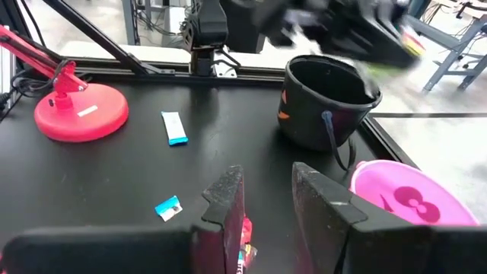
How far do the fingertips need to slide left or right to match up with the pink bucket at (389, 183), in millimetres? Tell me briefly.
Approximately 197 mm right.
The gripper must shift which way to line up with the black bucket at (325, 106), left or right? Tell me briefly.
right
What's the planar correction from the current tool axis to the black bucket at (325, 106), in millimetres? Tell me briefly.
Shift 120 mm right and 39 mm down.
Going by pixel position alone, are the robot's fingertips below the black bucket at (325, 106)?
Yes.
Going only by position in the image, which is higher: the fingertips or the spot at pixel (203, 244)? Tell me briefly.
In the image, the fingertips appear higher than the spot at pixel (203, 244).
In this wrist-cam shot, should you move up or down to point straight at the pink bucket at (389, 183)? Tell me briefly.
The gripper should go down.
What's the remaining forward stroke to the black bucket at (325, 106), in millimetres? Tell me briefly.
288 mm or so.
